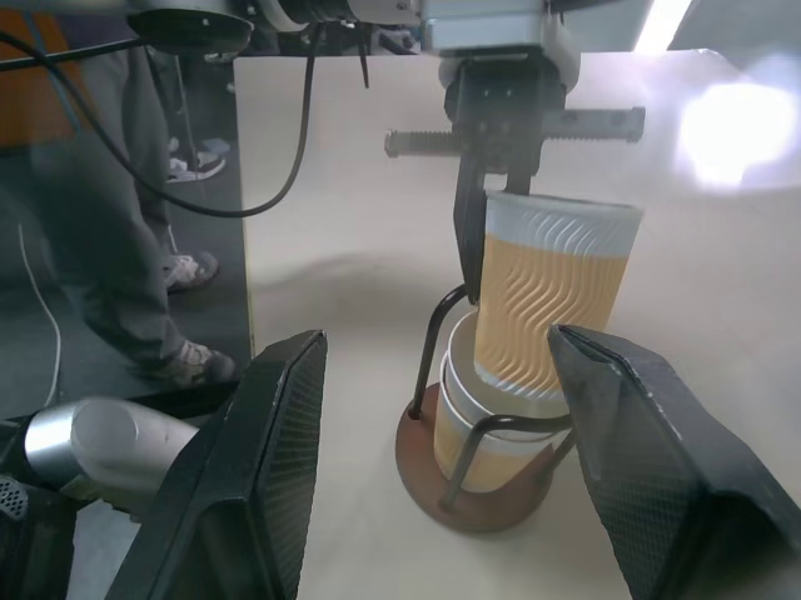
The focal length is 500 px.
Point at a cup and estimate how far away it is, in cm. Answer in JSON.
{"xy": [557, 253], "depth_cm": 17.7}
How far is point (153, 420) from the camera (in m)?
0.439
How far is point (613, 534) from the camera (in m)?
0.076
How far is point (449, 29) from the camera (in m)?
0.181
